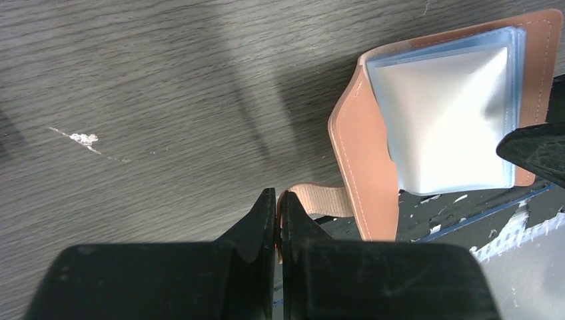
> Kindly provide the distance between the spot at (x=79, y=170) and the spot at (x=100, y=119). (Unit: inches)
1.2 in
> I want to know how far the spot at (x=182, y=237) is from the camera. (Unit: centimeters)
17.8 cm
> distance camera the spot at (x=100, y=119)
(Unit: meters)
0.136 m
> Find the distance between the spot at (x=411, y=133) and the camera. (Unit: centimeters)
16.4 cm
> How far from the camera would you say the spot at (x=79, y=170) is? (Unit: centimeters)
14.3 cm
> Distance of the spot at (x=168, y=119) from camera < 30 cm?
yes
